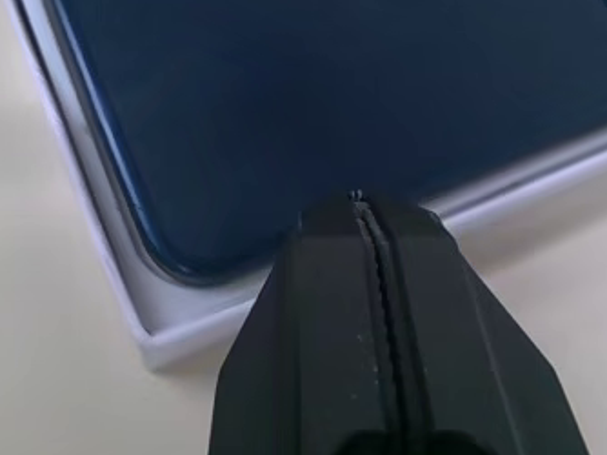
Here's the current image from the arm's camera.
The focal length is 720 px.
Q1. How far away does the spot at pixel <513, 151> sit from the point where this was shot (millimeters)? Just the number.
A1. 145

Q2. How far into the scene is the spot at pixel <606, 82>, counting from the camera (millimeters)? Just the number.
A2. 154

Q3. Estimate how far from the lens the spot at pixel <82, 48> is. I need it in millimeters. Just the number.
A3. 136

